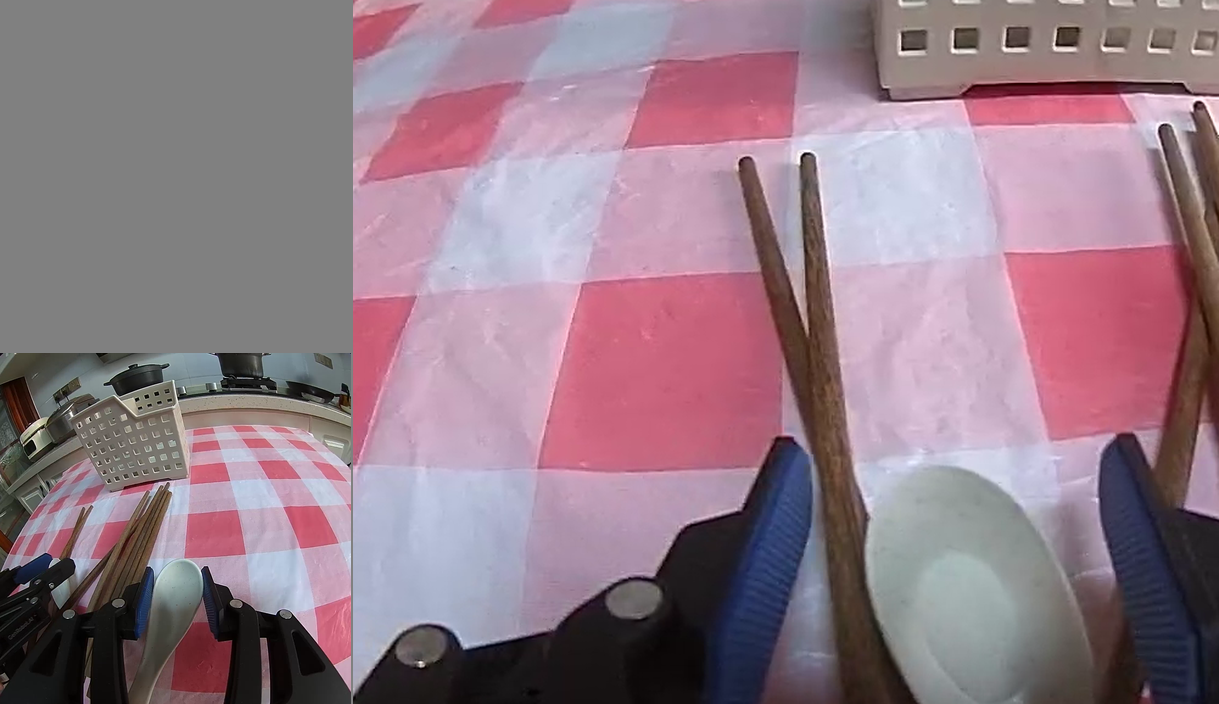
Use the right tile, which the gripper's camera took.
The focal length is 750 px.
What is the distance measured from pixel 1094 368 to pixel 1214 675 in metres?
0.106

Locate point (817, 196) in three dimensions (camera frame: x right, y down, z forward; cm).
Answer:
(0.8, -4.3, 20.7)

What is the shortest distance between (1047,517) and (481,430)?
0.130 m

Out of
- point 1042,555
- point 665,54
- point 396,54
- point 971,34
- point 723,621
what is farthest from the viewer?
point 396,54

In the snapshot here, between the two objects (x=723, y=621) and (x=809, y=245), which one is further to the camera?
(x=809, y=245)

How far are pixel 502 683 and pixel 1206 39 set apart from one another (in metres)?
0.261

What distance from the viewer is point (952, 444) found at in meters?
0.155

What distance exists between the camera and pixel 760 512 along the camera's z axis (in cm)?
10.5

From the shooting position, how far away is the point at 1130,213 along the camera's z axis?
0.629ft

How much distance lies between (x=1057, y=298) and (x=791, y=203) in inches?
3.11

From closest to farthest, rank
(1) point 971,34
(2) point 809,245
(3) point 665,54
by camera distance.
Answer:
(2) point 809,245, (1) point 971,34, (3) point 665,54

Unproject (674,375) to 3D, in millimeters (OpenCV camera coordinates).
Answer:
(-26, 6, 176)

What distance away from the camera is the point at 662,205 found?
0.216 m

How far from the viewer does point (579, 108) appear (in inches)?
10.13

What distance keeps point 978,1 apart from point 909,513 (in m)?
0.161

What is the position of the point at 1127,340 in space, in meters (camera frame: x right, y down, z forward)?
(0.080, -0.002, 0.165)

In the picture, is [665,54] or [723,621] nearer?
[723,621]

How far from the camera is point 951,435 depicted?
6.18 inches

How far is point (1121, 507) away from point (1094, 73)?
173mm

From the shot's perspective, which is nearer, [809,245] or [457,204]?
[809,245]

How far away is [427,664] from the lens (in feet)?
0.244

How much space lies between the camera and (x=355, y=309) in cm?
20.5

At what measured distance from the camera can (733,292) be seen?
0.625ft
